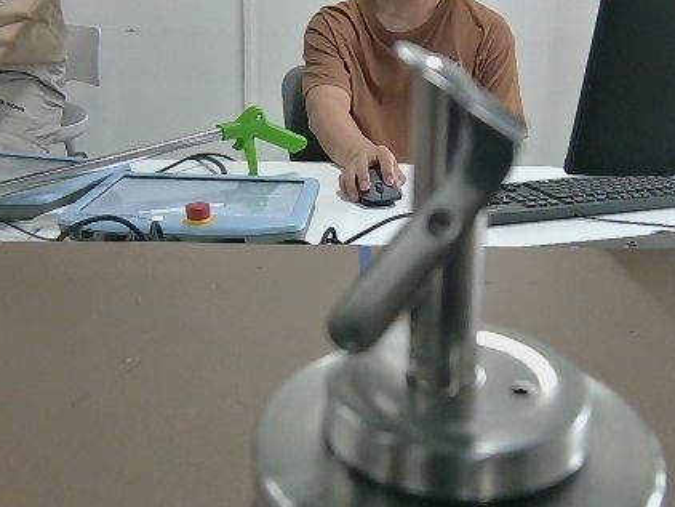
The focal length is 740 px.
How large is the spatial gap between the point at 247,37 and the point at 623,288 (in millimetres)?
2045

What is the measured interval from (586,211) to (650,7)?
1.414 feet

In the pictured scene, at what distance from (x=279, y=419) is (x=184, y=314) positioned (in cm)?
41.7

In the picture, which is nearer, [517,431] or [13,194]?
[517,431]

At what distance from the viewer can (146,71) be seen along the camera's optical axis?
7.955 ft

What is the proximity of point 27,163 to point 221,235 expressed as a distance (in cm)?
43.4

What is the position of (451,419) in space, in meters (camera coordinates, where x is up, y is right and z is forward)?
(-0.019, 0.013, 0.085)

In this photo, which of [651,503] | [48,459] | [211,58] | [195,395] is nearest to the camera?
[651,503]

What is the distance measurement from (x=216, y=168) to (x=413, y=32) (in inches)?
23.30

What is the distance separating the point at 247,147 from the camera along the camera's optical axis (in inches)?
45.33

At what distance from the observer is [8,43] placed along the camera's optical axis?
1552mm

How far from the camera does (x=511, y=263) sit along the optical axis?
595 millimetres

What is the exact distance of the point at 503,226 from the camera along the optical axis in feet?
3.28

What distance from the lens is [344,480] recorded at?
0.278 ft

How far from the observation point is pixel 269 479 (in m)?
0.09

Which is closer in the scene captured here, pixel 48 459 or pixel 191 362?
pixel 48 459

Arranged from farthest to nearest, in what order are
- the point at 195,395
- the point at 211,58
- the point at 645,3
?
the point at 211,58
the point at 645,3
the point at 195,395

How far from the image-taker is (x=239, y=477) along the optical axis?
345 millimetres

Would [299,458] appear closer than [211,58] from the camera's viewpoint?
Yes

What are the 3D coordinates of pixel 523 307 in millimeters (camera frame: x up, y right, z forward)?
(-39, 132, 517)

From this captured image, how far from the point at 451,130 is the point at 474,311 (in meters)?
0.02

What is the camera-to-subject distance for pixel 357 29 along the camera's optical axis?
154.7 centimetres

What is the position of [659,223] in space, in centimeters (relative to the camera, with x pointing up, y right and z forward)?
(4.3, 45.9, 102.7)
